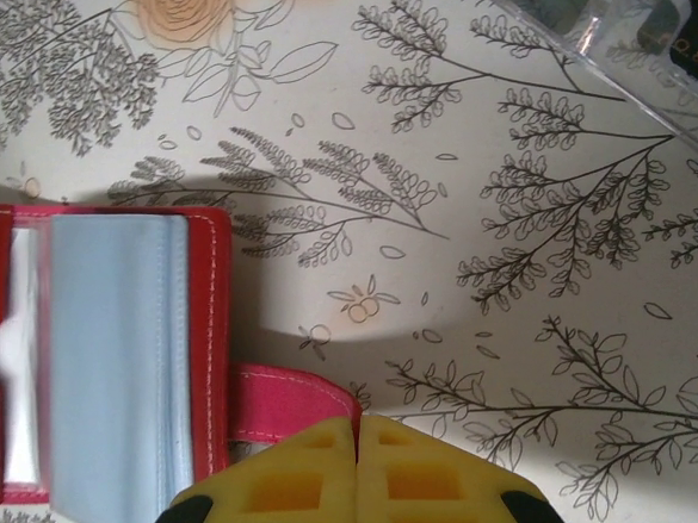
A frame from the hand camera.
(1) Guess how far pixel column 118, row 180 is from the lens.
Solution: 15.1 cm
(2) Depth ordering question: pixel column 296, row 276 in front of pixel column 629, row 377 relative to the camera? Return a boolean.
Solution: False
(3) If I'm looking through this camera, how far away is pixel column 137, row 2?
Solution: 14.4 cm
(4) How far are pixel column 137, row 2 and pixel column 170, row 434 from each other?
Solution: 12.9 cm
